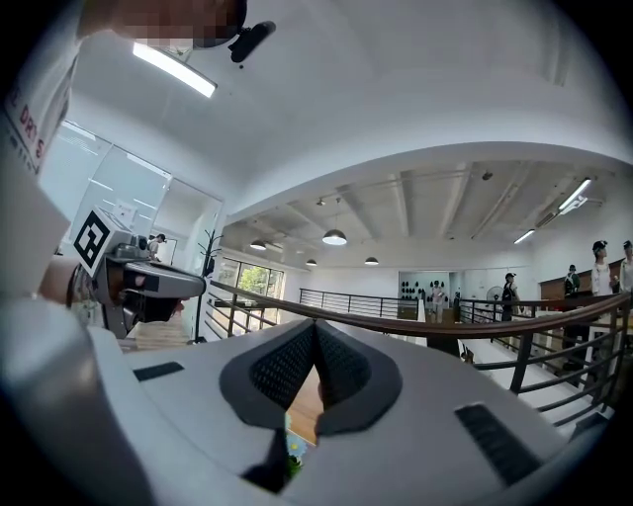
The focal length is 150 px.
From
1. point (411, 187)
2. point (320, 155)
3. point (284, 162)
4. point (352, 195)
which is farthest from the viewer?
point (352, 195)

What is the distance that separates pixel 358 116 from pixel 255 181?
177.8cm

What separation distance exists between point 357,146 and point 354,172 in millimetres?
269

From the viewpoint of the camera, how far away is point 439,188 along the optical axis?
2978mm

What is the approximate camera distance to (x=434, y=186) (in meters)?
2.975

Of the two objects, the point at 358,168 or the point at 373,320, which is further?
the point at 358,168

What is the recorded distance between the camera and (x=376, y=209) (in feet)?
14.565

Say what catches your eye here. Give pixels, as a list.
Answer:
- pale bloom [295, 448]

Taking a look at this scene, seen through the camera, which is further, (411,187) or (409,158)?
(411,187)

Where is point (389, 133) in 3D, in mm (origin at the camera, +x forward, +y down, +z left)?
(1045, -1011, -620)

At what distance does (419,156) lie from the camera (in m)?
0.900

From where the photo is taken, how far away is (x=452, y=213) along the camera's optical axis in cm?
344.8

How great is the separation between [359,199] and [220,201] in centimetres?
345.9

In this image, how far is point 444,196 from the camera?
317.3 cm

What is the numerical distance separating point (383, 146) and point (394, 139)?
116mm

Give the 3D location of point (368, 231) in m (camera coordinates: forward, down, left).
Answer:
(5.613, -0.688, -1.948)

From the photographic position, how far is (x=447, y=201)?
3297 mm

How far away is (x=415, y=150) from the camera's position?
0.868 meters
